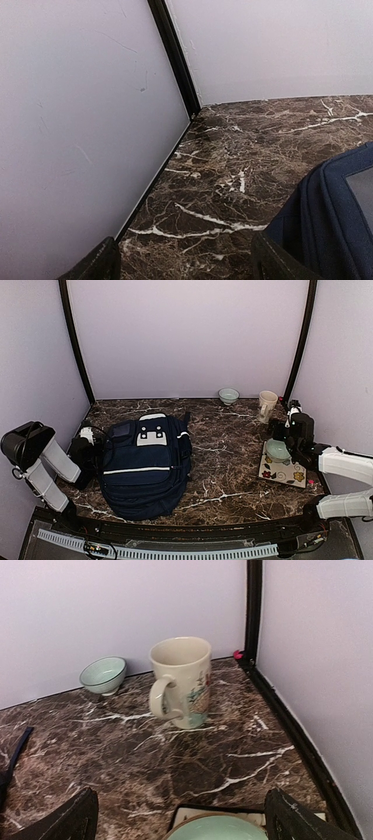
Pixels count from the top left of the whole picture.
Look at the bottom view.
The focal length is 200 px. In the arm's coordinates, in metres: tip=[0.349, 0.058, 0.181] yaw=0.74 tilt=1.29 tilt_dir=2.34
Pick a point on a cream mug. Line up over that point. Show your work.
Cream mug: at (181, 683)
Going straight down, the gripper lands at: (194, 835)
Offset right in the image ~ -0.008 m
Offset up in the image ~ 0.184 m
Image right, in the arm's axes = (cos(yaw), sin(yaw)) = (cos(0.74), sin(0.74)) = (0.738, 0.674)
Image up, in the arm's axes = (-sin(yaw), cos(yaw)) = (-0.674, 0.738)
Move = offset right * image right + offset up * image up = -0.008 * (0.738, 0.674) + 0.184 * (-0.674, 0.738) = (-0.130, 0.130) m
Goal = tip + move = (0.349, 0.058) + (-0.130, 0.130) = (0.219, 0.188) m
Distance to move = sqrt((-0.130)**2 + 0.130**2) = 0.184 m
Lined up to begin with (within 0.02 m)? 0.184 >= 0.02, so no
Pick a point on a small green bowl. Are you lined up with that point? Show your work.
Small green bowl: at (103, 674)
Going straight down, the gripper lands at: (194, 835)
Offset right in the image ~ -0.205 m
Offset up in the image ~ 0.348 m
Image right, in the arm's axes = (cos(yaw), sin(yaw)) = (cos(0.74), sin(0.74)) = (0.738, 0.674)
Image up, in the arm's axes = (-sin(yaw), cos(yaw)) = (-0.674, 0.738)
Move = offset right * image right + offset up * image up = -0.205 * (0.738, 0.674) + 0.348 * (-0.674, 0.738) = (-0.386, 0.119) m
Goal = tip + move = (0.349, 0.058) + (-0.386, 0.119) = (-0.037, 0.177) m
Distance to move = sqrt((-0.386)**2 + 0.119**2) = 0.404 m
Lined up (within 0.02 m)? 0.404 >= 0.02, so no
